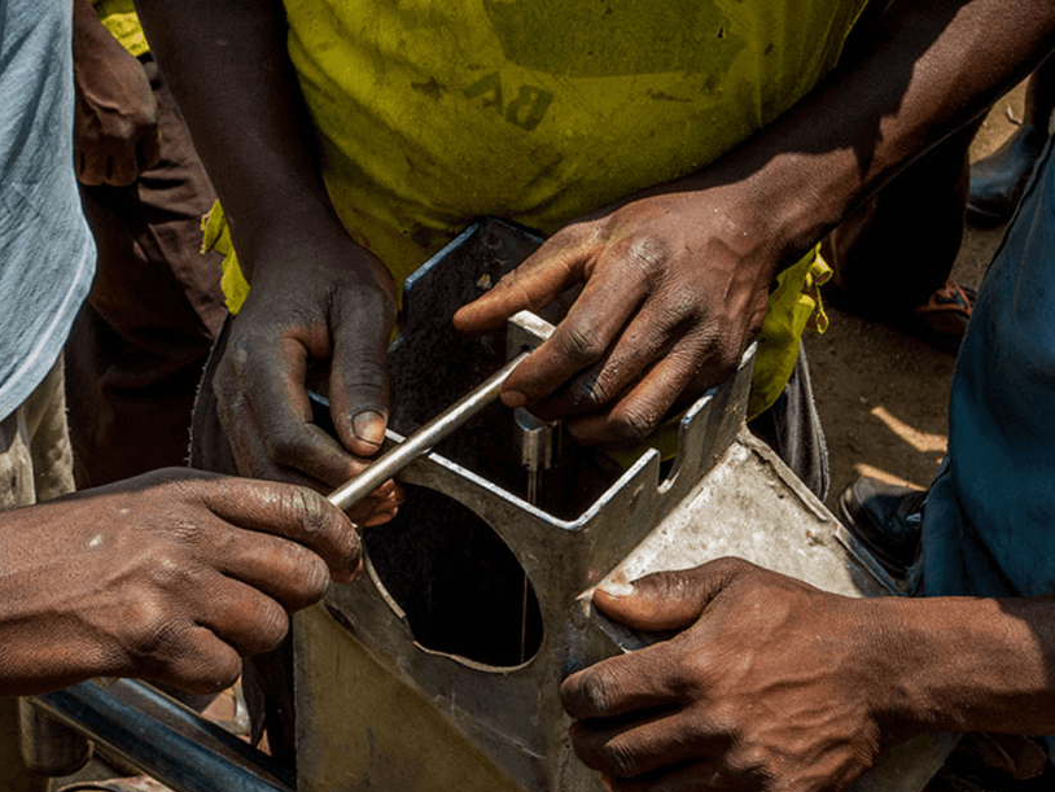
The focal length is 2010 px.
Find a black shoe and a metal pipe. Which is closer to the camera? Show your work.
Black shoe: pixel (884, 520), depth: about 217.5 cm
Metal pipe: pixel (185, 757), depth: about 138.0 cm
Comparison: 138.0 < 217.5
Answer: metal pipe
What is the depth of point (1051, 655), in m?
1.223
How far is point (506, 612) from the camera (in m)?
1.492
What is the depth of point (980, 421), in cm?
133.2
